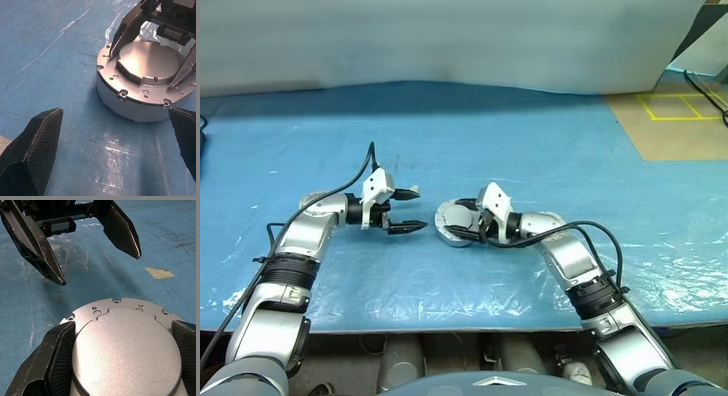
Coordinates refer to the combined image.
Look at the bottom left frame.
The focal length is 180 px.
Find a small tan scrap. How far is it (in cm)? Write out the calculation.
Pixel: (160, 273)
Edges: (149, 272), (174, 276)
Size in the image = sqrt((174 - 149)^2 + (276 - 272)^2) = 25 px
Actual size ≈ 3.0 cm
Distance from the camera = focal length * actual size / size in the image = 180 * 3.0 / 25 = 21.6 cm
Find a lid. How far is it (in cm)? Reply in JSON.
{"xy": [127, 360], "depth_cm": 8.4}
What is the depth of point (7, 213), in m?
0.123
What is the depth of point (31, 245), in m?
0.115
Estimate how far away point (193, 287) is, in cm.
19.7
